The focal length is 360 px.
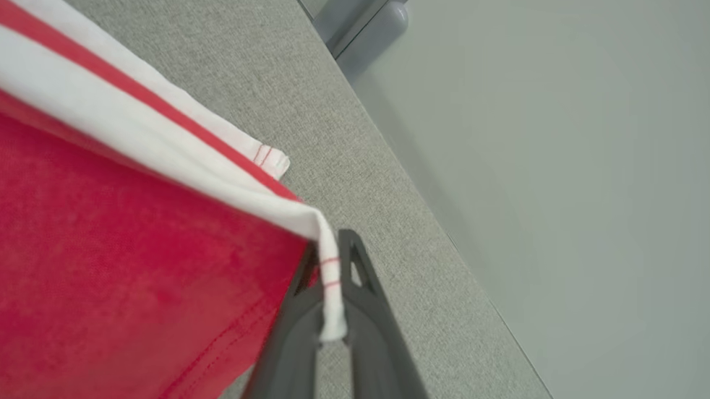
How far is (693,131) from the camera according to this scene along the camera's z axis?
358mm

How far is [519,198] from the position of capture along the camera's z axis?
51.5cm

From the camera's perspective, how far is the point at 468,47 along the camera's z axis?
17.22 inches

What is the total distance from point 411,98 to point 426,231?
0.307 metres

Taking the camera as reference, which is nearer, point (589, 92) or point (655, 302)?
point (589, 92)

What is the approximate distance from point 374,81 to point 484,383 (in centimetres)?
42.3

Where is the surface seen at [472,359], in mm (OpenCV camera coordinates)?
(85, 117, 263)

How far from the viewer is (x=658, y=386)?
0.471 m

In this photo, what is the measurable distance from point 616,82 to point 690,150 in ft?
0.318

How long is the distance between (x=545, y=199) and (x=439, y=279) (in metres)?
0.305

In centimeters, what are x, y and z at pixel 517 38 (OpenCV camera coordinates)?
(17.2, -17.2, 40.1)

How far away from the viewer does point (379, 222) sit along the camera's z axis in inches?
9.35

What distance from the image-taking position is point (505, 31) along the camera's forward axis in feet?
1.326

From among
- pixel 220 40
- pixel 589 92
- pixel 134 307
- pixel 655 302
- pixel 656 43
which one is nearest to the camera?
pixel 134 307

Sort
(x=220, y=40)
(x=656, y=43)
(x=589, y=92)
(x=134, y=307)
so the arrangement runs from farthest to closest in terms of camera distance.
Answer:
(x=589, y=92) > (x=656, y=43) > (x=220, y=40) > (x=134, y=307)

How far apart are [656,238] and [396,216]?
37.4cm

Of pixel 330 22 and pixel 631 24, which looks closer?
pixel 631 24

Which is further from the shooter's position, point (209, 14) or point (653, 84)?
point (653, 84)

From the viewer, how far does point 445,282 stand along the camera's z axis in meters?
0.265

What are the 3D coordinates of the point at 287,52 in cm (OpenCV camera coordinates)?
(-4.2, -9.1, 22.0)

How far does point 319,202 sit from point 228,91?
0.259 ft

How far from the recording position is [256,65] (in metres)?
0.205

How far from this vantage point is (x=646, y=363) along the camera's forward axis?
0.496 metres
